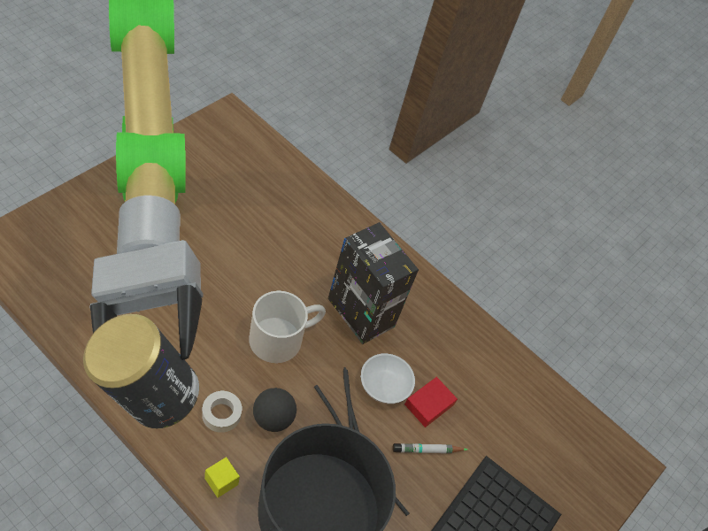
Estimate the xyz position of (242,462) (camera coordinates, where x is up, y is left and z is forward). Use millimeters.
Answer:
(-270, 154, 1127)

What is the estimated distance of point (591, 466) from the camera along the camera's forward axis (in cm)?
121.6

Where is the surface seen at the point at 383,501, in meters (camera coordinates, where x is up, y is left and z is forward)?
(-0.312, -0.039, 1.087)

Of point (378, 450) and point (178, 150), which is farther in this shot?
point (378, 450)

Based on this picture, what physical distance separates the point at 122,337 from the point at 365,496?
1.663 feet

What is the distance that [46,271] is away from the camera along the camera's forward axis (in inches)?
49.04

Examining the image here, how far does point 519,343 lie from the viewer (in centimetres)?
132.1

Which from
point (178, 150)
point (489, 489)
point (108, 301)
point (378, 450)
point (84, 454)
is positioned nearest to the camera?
point (108, 301)

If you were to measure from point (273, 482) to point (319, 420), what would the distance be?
11.5 centimetres

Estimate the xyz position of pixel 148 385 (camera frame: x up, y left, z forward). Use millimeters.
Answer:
(-108, 186, 742)

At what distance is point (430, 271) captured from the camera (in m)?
1.374

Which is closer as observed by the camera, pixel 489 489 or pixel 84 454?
pixel 489 489

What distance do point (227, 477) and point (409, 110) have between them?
1.678 metres

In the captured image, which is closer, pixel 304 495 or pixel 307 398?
pixel 304 495

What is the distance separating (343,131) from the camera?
2726mm

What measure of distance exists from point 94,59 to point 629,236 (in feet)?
6.083

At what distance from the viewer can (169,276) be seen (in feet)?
2.673

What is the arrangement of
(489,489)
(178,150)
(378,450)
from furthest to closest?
(489,489) → (378,450) → (178,150)

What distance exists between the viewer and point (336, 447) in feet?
3.695

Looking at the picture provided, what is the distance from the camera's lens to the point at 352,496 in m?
1.123

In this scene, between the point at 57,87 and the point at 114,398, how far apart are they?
6.934 feet

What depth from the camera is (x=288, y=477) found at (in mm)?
1122

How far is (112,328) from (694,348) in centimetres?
211.7
